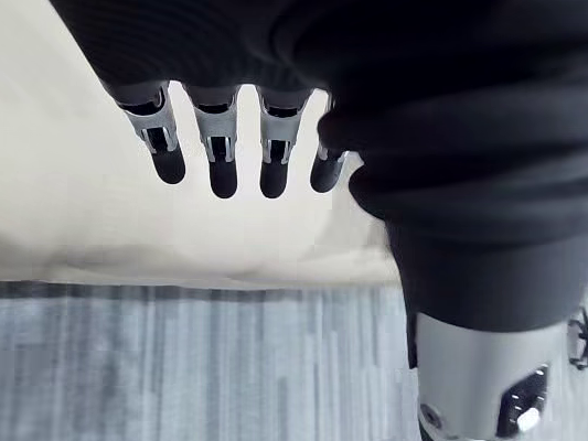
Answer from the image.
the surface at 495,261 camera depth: 73 mm
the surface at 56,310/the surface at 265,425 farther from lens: the surface at 265,425
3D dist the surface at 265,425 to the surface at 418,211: 764 mm
